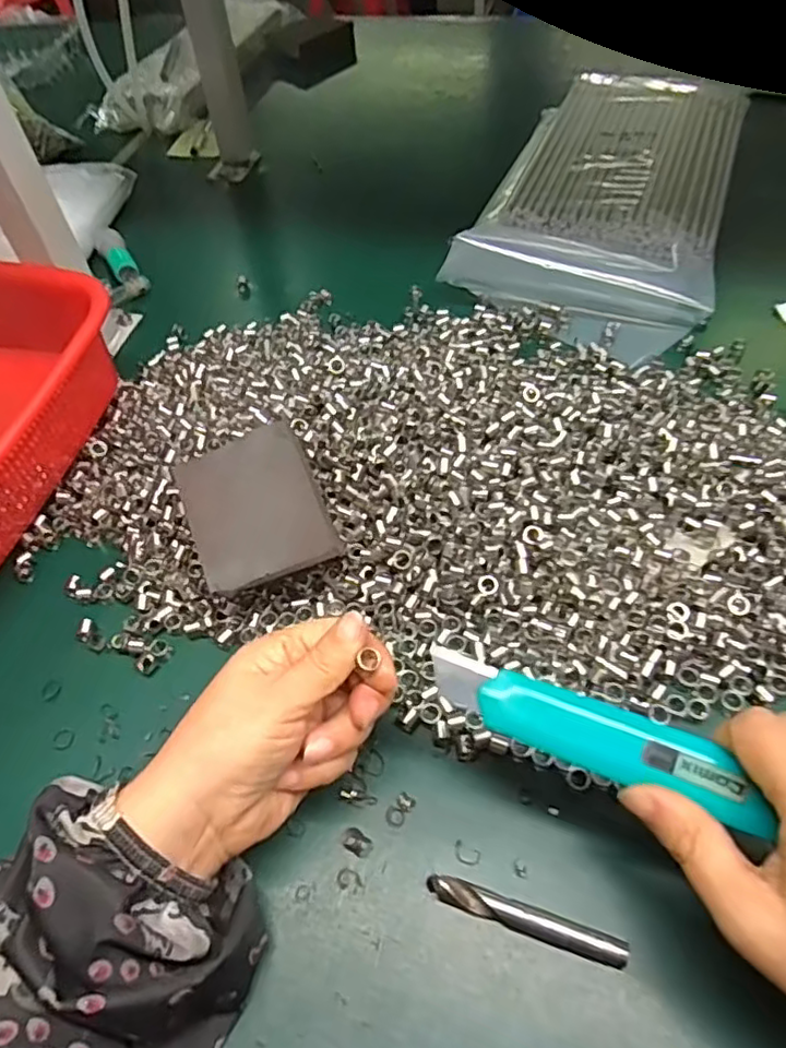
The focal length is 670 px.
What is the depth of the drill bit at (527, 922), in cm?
27.1
